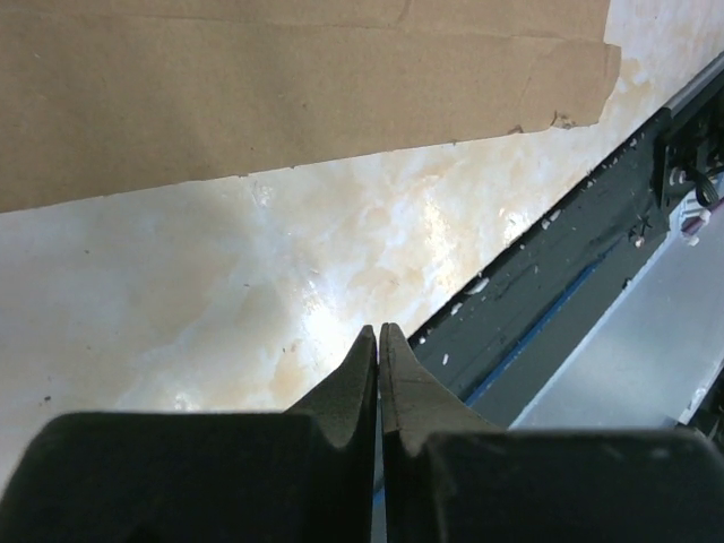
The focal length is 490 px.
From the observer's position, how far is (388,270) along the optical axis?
0.196 metres

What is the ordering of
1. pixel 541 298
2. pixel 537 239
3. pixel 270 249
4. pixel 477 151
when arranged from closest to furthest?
1. pixel 270 249
2. pixel 477 151
3. pixel 537 239
4. pixel 541 298

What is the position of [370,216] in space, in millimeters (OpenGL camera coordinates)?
(3, 20, -180)

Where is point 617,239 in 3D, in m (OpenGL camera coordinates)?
(0.174, 0.022, -0.326)

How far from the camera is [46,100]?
0.108 metres

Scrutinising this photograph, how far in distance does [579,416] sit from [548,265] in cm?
17.5

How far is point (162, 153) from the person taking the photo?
0.415 feet

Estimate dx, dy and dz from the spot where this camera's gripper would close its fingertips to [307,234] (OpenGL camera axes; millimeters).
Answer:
(-24, 32, -15)

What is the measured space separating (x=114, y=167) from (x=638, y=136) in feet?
1.014

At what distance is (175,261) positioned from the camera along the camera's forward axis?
5.45 inches

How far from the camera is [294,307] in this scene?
17.1 centimetres

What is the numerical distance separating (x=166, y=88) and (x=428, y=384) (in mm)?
95

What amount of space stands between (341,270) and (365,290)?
0.017 meters

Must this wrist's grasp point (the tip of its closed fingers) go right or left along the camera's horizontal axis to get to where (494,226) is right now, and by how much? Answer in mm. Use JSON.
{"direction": "right", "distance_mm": 58}

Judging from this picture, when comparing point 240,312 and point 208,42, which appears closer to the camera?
point 208,42

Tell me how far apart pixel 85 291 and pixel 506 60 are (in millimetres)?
176

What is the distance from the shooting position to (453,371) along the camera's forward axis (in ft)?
0.814

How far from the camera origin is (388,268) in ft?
0.642

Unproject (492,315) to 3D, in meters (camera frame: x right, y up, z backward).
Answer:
(0.069, -0.023, -0.256)

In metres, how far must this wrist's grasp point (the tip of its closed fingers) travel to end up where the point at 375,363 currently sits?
0.036

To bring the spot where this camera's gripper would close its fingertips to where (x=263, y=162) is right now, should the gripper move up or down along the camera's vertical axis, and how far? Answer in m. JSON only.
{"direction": "up", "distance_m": 0.052}

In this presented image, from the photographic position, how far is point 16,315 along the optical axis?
0.386ft

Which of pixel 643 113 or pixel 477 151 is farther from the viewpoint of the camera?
pixel 643 113

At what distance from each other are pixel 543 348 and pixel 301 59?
23.4cm

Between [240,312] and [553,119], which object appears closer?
[240,312]

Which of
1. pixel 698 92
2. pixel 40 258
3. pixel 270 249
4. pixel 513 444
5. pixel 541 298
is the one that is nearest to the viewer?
pixel 513 444

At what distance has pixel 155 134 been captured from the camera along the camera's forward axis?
12.4 cm
